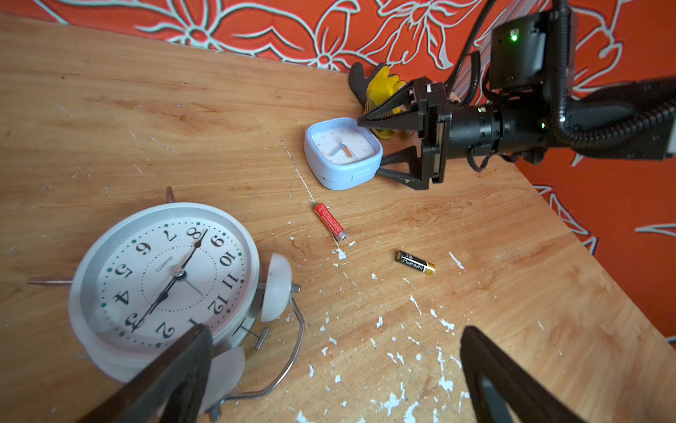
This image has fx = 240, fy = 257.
<question>How wide do my fingers need to spread to hold the light blue alarm?
(A) 10.3 cm
(B) 5.3 cm
(C) 2.7 cm</question>
<answer>(A) 10.3 cm</answer>
<question>Range to the light blue alarm?
(A) 50.0 cm
(B) 19.7 cm
(C) 31.4 cm</question>
<answer>(C) 31.4 cm</answer>
<question>please estimate depth for the red battery located at (x=322, y=212)
(A) 27.7 cm
(B) 39.3 cm
(C) 19.5 cm</question>
<answer>(A) 27.7 cm</answer>
